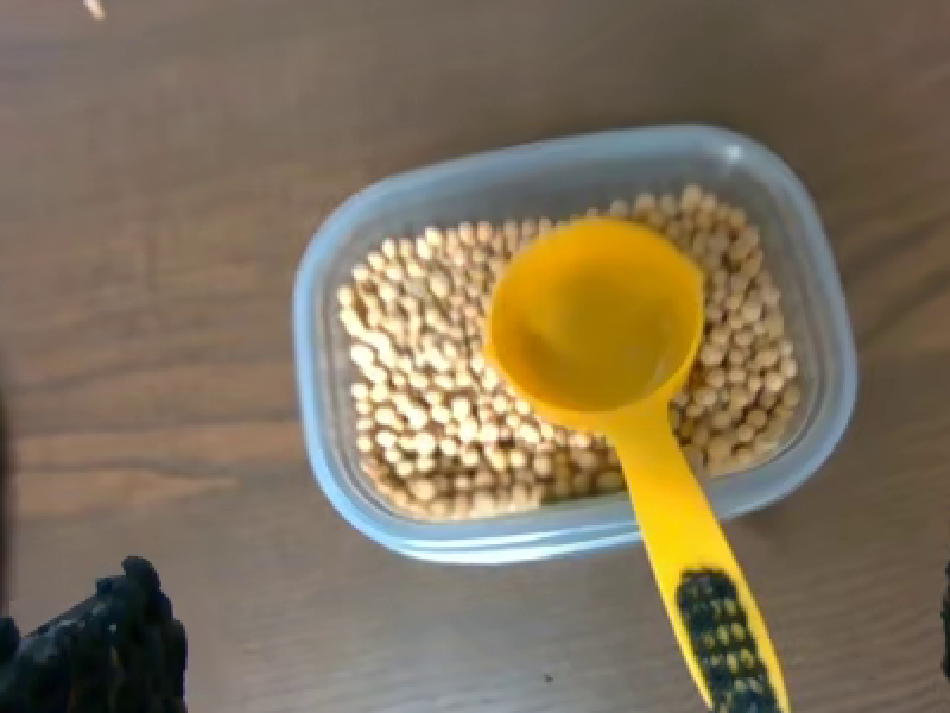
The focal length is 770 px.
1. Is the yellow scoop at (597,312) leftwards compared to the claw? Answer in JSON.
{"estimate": false}
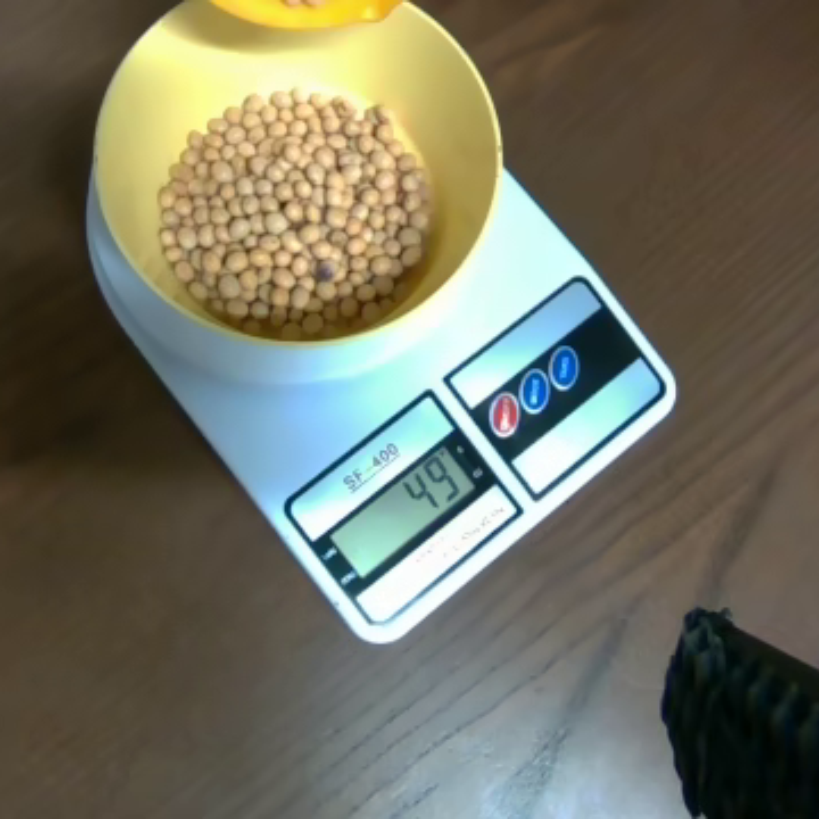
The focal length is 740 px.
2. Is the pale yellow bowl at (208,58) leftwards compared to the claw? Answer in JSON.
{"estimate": true}
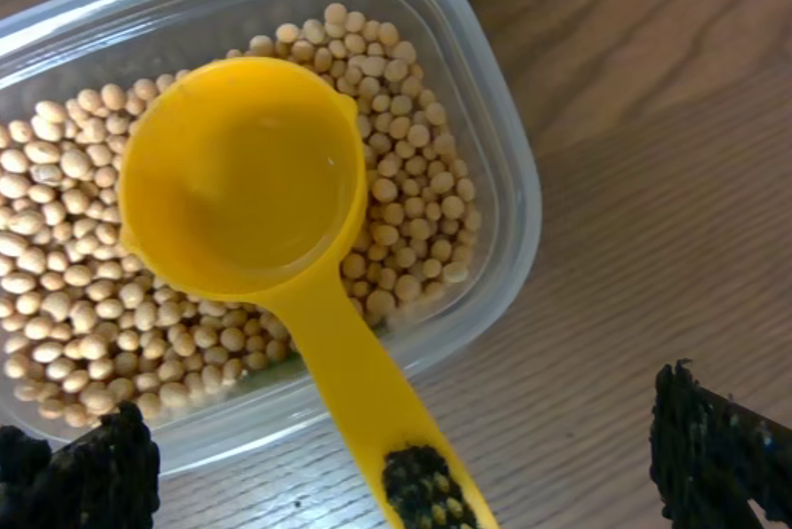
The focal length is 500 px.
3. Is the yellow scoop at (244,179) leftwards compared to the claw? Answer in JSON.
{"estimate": true}
